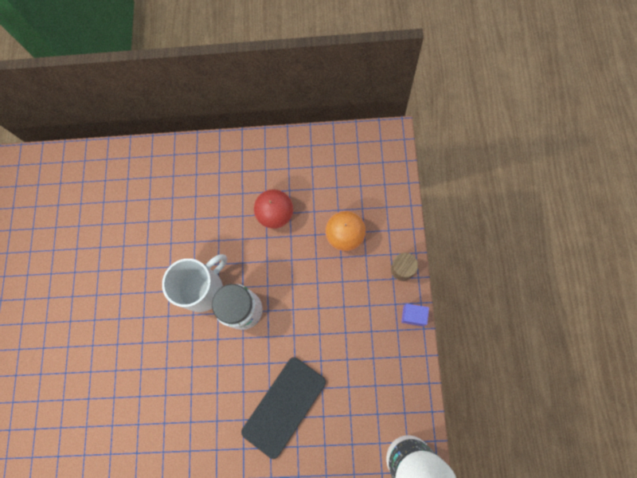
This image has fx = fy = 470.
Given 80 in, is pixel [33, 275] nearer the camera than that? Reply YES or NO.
YES
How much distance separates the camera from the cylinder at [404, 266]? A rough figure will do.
about 33 in
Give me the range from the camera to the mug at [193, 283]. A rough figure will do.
about 35 in
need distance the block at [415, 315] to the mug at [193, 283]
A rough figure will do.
about 16 in
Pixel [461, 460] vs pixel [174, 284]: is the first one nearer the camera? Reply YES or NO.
NO
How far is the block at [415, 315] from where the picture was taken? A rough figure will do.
about 32 in
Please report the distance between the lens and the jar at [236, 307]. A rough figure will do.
about 30 in
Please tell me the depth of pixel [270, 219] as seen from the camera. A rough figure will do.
about 33 in
